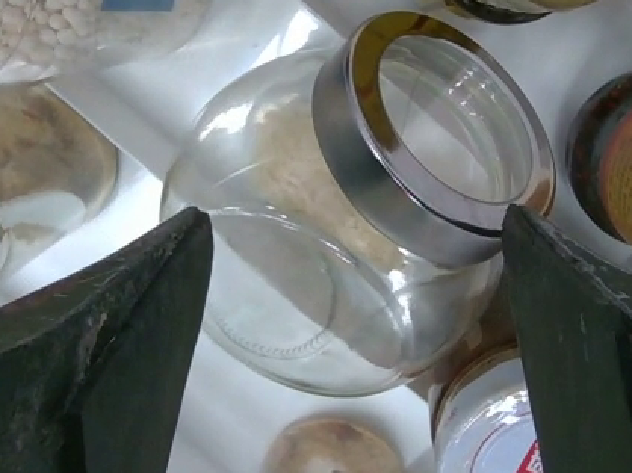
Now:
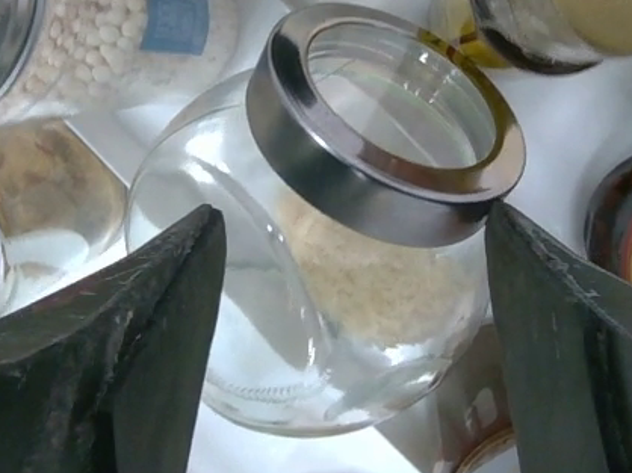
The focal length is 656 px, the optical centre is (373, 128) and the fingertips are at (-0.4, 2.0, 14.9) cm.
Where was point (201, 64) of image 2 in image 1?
[174, 19]
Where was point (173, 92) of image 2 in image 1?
[148, 50]
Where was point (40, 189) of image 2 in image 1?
[31, 154]
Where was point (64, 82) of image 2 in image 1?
[28, 47]
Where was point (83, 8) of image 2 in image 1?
out of view
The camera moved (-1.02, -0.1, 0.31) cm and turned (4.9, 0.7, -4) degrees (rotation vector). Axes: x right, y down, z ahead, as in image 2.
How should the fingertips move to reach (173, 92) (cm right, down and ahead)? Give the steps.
Same point in image 1: (148, 50)
Lens distortion: small
Without the rotation = (148, 50) rotated by (-4.9, -0.7, 4) degrees = (145, 91)
Shift in x = 145 − 173 = -28 px
Pixels from centre = 145 − 373 = -228 px
Depth = (focal length × move right − pixels from centre × move ahead) ÷ shift = (656 × (-1.02) − (-228) × 0.31) ÷ (-28) = (-669.12 − (-70.68)) ÷ (-28) = -598.44 ÷ (-28) = 21.4 cm
Right of the camera = (x − centre x) × depth ÷ focal length = (173 − 373) × 21.4 ÷ 656 = -6.5 cm
Down from the camera = (y − centre y) × depth ÷ focal length = (92 − 128) × 21.4 ÷ 656 = -1.2 cm
From the fingertips = (right, down, depth) − fingertips = (-6.5, -1.2, 21.4) − (-0.4, 2.0, 14.9) = (-6.1, -3.2, 6.5) cm
If I closed now, would that point be between the fingertips? no
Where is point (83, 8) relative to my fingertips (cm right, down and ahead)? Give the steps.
Same point in image 1: out of view, so can't triangulate
Depth ≈ 12.9 cm
Right of the camera = (x − centre x) × depth ÷ focal length = (83 − 373) × 12.9 ÷ 656 = -5.7 cm
Down from the camera = (y − centre y) × depth ÷ focal length = (8 − 128) × 12.9 ÷ 656 = -2.4 cm
From the fingertips = (right, down, depth) − fingertips = (-5.7, -2.4, 12.9) − (-0.4, 2.0, 14.9) = (-5.3, -4.4, -2.0) cm
If I closed now, would that point be between the fingertips? no
